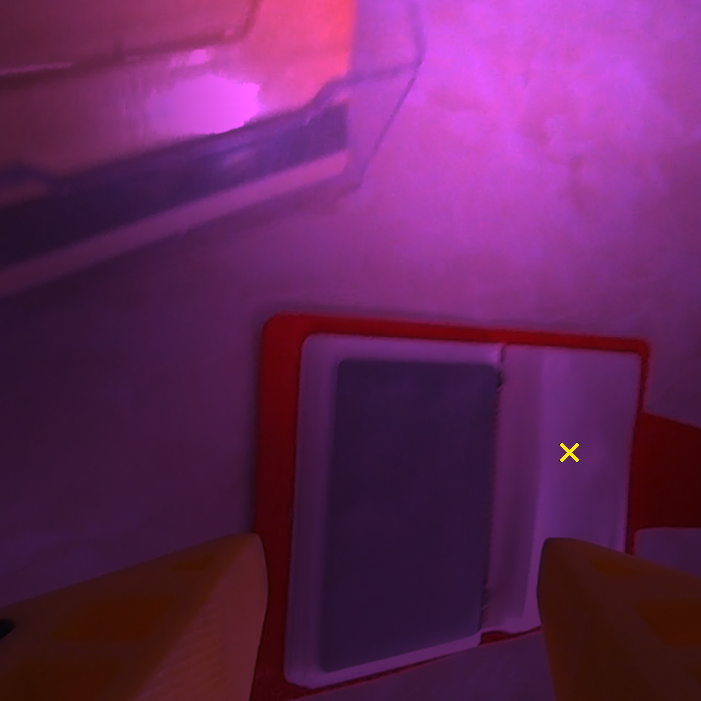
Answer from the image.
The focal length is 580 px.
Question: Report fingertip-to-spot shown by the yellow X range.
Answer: around 12 cm

